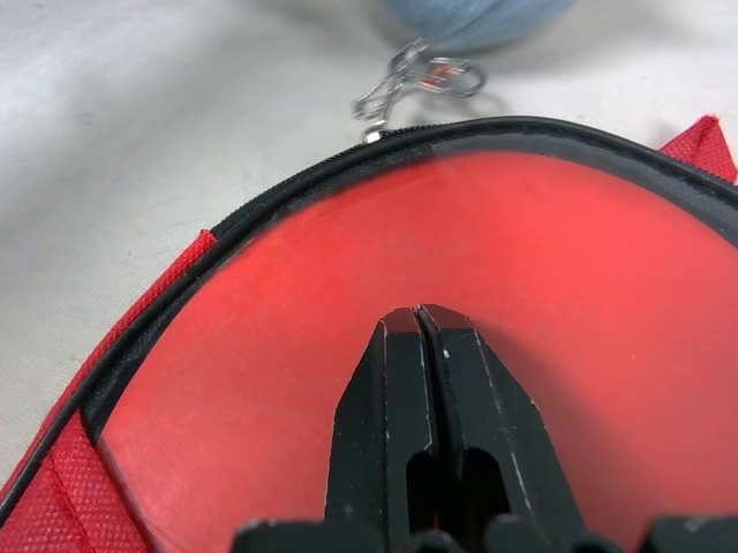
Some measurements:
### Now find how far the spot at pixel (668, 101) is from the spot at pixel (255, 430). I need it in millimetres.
159 mm.

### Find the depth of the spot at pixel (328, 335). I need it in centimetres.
10.5 cm.

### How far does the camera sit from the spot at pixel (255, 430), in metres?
0.096 m.

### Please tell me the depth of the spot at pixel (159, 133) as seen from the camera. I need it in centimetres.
15.6 cm.

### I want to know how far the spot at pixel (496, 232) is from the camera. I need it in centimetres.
11.5 cm.

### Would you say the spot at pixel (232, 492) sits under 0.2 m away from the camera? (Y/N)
Y.

